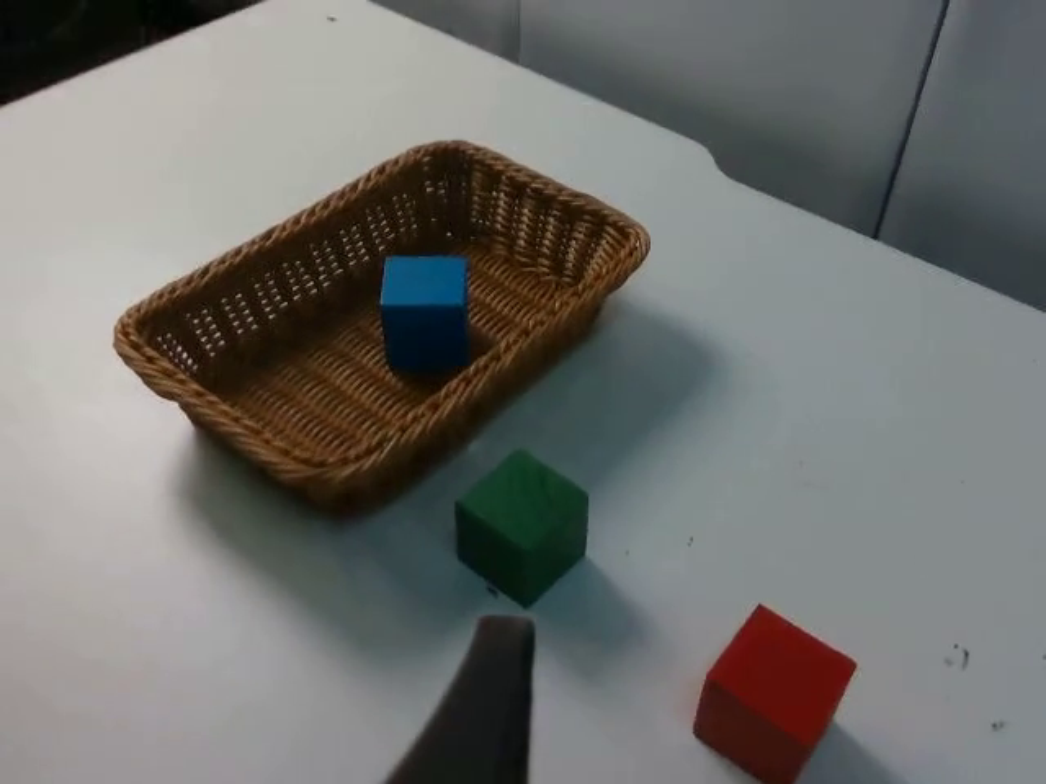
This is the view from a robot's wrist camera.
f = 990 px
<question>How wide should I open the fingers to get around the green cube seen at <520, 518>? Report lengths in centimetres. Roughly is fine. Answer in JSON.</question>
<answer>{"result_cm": 7}</answer>
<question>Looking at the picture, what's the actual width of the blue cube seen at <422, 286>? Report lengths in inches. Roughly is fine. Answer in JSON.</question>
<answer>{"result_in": 2}</answer>
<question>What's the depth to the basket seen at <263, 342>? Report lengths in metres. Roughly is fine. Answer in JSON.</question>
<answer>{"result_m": 0.64}</answer>
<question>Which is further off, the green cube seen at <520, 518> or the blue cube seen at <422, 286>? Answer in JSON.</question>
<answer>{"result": "blue cube"}</answer>
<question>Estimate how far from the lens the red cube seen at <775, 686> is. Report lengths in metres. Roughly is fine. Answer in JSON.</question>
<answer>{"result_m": 0.43}</answer>
